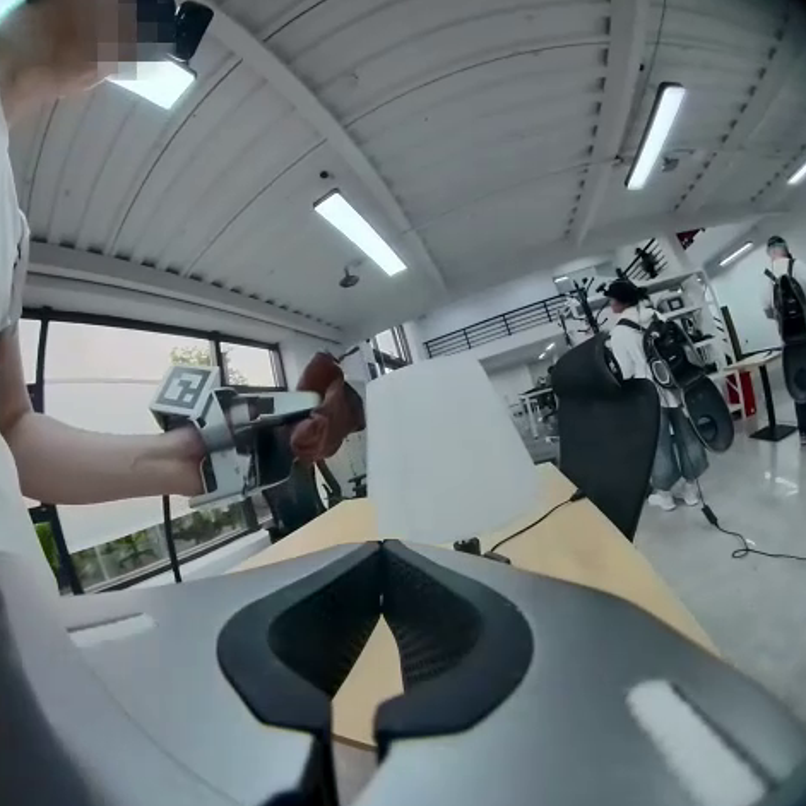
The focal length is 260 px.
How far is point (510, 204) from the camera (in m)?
2.047
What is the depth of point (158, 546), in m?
1.633
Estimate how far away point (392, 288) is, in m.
3.322
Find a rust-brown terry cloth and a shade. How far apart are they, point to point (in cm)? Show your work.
Rust-brown terry cloth: pixel (319, 437), depth ≈ 27.3 cm
Shade: pixel (452, 474), depth ≈ 21.9 cm
Gap in the image plane ≈ 13.3 cm
Depth gap = 27.3 - 21.9 = 5.4 cm
Total distance = sqrt(gap in the image plane^2 + depth gap^2) = sqrt(13.3^2 + 5.4^2) = 14.4 cm
